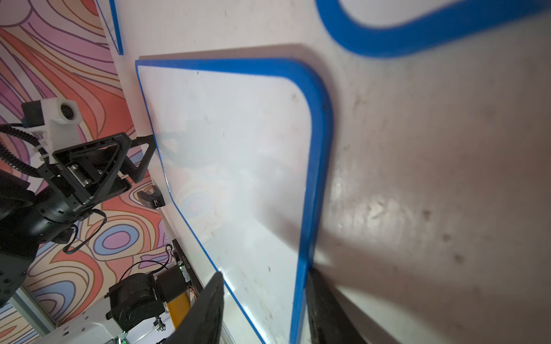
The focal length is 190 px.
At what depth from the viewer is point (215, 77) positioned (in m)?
0.102

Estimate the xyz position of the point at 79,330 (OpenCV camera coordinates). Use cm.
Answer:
(-34.5, 27.4, 35.5)

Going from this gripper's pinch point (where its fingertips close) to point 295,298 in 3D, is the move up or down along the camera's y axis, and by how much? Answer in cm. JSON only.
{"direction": "down", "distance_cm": 2.4}

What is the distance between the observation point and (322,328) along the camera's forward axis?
7.6 centimetres

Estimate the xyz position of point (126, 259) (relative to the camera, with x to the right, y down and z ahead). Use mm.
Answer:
(-487, 286, 676)

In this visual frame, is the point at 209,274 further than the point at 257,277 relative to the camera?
Yes

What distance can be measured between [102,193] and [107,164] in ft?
0.123

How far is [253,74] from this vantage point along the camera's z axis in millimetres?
79

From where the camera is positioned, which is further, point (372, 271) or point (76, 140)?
point (76, 140)

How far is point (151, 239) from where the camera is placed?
2.326 ft

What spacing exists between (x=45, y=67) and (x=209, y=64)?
622 mm

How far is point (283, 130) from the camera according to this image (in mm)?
78

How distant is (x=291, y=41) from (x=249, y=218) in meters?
0.099

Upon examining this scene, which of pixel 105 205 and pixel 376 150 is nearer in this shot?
pixel 376 150

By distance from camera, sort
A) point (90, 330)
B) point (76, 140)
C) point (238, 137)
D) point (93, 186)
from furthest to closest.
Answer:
point (90, 330) > point (76, 140) > point (93, 186) > point (238, 137)

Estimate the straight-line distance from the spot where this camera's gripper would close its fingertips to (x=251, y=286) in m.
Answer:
0.092

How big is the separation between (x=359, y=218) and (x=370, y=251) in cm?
1.2

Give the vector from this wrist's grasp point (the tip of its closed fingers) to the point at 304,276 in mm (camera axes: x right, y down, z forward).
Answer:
(20, 3, 10)

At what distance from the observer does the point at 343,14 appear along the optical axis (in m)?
0.048

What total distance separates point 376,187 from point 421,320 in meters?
0.044

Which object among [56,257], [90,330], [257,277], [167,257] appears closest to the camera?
[257,277]

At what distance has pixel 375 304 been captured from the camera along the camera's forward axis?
76mm

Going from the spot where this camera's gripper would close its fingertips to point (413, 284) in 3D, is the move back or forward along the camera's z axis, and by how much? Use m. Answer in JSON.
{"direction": "back", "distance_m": 0.033}

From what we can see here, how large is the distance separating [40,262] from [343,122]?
2.804ft

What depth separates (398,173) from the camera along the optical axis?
53 mm

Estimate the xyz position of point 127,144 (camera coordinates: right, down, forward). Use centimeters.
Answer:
(-18.4, -3.5, 25.7)

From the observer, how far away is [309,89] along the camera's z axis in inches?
2.44
